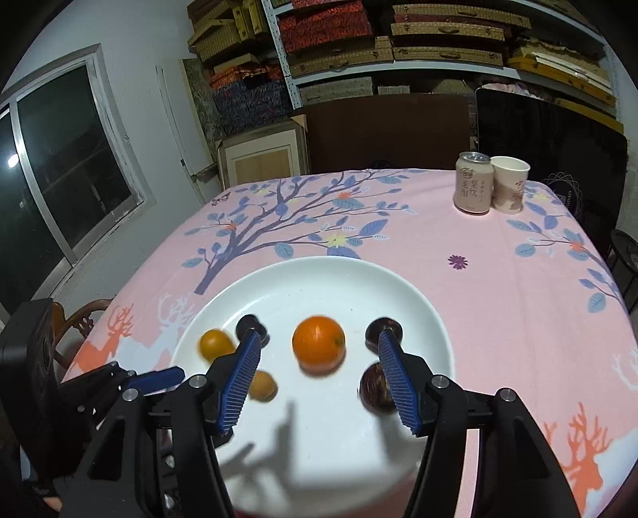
**Listing them left to right as the camera sees them, which should I name first, the yellow fruit @ (x=215, y=344) or the orange fruit @ (x=318, y=338)?**
the yellow fruit

**Which direction, left or right as seen by the camera, moves the orange fruit @ (x=318, y=338) horizontally farther from the yellow fruit @ (x=215, y=344)?**
right

